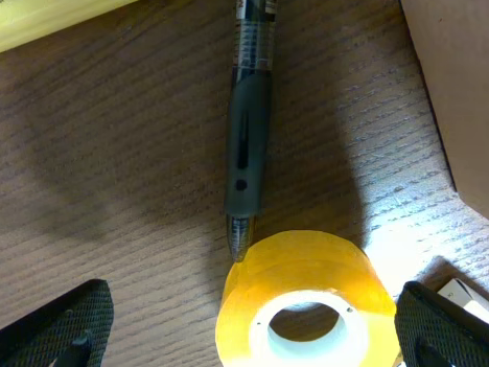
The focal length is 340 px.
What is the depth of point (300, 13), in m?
0.091
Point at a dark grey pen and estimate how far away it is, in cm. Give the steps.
Location: (250, 111)
Endpoints: (228, 123), (268, 127)
Apparent span = sqrt((268 - 228)^2 + (127 - 123)^2) = 40 px
Actual span ≈ 1.1 cm
Distance from the camera = focal length * actual span / apparent span = 340 * 1.1 / 40 = 9.4 cm
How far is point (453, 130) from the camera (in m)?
0.090
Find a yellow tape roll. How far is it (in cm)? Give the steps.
Location: (305, 267)
Endpoints: (223, 299), (390, 299)
Apparent span = 390 - 223 = 167 px
Actual span ≈ 4.8 cm
Distance from the camera = focal length * actual span / apparent span = 340 * 4.8 / 167 = 9.8 cm
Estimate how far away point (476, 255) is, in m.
0.110
